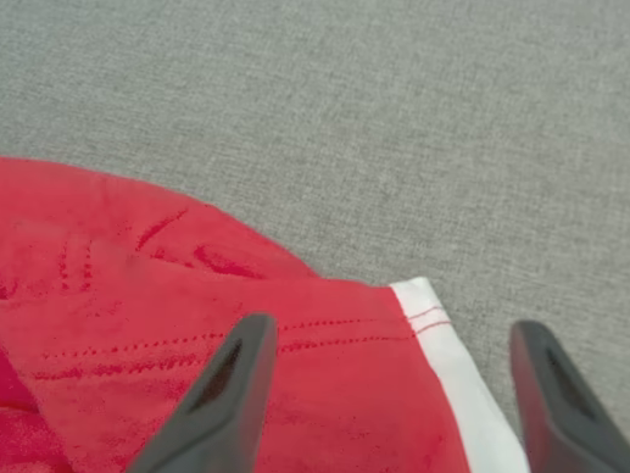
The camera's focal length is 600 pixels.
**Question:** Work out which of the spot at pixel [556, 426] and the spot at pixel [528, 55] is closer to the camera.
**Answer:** the spot at pixel [556, 426]

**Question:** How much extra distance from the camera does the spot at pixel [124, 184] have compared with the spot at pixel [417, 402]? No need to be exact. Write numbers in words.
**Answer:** four centimetres

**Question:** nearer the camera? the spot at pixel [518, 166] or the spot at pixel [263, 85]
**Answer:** the spot at pixel [518, 166]

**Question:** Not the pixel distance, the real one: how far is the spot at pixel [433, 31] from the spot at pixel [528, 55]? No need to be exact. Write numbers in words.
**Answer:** four centimetres

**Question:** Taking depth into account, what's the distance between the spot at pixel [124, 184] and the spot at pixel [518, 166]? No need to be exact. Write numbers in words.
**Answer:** thirteen centimetres

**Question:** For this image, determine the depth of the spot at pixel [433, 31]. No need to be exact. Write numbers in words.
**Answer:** twenty-four centimetres

